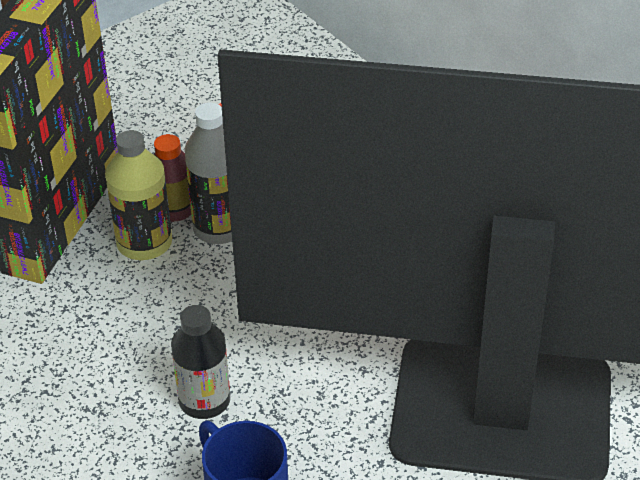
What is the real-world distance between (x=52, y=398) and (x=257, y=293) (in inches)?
10.37

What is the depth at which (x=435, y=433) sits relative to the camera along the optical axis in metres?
1.462

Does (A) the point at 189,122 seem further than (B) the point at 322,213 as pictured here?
Yes

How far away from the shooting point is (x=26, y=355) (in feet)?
5.111

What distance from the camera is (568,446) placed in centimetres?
144.8

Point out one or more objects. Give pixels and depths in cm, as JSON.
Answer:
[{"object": "mug", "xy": [242, 452], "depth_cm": 140.5}, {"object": "monitor", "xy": [447, 243], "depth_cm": 133.3}]

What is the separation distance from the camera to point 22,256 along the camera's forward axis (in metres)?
1.609

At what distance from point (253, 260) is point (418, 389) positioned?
0.243m

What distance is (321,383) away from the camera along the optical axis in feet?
5.000

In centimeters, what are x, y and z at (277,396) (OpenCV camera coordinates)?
(-4.4, 16.4, 151.2)

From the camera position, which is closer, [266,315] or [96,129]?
[266,315]

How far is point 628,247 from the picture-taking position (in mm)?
1301

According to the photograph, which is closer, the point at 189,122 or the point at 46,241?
the point at 46,241

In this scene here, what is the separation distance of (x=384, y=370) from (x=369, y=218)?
26.3cm

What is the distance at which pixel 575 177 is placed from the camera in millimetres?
1253

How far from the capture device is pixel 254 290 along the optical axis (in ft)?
4.658

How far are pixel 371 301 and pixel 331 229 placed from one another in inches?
3.94

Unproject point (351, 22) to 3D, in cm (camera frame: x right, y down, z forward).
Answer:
(4.4, -30.2, 200.9)
